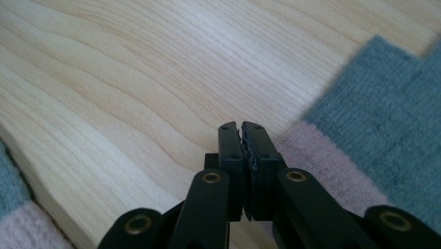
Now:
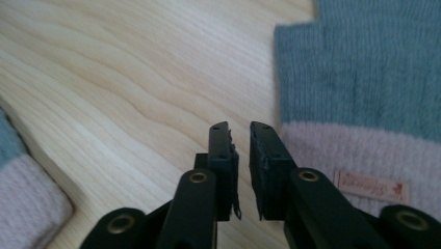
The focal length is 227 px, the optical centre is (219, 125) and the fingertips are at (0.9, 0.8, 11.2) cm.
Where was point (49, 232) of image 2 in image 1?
out of view
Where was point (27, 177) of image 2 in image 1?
[32, 235]
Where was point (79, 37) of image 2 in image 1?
[95, 56]
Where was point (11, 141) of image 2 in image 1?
[13, 184]
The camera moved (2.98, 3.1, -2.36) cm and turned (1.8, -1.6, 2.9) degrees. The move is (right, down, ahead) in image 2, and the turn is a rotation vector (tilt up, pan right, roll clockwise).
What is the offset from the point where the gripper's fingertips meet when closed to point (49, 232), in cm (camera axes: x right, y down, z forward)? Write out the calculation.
Same point in image 1: out of view, so can't triangulate
Depth ≈ 13.6 cm
Right of the camera ≈ -10.3 cm
Down from the camera ≈ 6.6 cm
From the fingertips = (right, down, depth) - fingertips = (-10.3, 6.6, 13.6) - (0.9, 0.8, 11.2) = (-11.2, 5.8, 2.4) cm
Between the fingers? no
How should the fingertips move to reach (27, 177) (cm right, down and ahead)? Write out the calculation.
Same point in image 1: (32, 235)
Lens distortion: small
Without the rotation = (32, 235) rotated by (-1.8, 1.6, -2.9) degrees = (45, 251)
Parallax in y = 251 - 177 = 74 px
Pixels from centre = 251 - 125 = 126 px
Depth = (focal length × move down - pixels from centre × move ahead) / parallax = (227 × 3.1 - 126 × (-2.36)) / 74 = (703.7 - (-297.36)) / 74 = 1001.06 / 74 = 13.5 cm
Right of the camera ≈ -11.6 cm
Down from the camera ≈ 3.2 cm
From the fingertips = (right, down, depth) - fingertips = (-11.6, 3.2, 13.5) - (0.9, 0.8, 11.2) = (-12.5, 2.4, 2.3) cm
Between the fingers? no
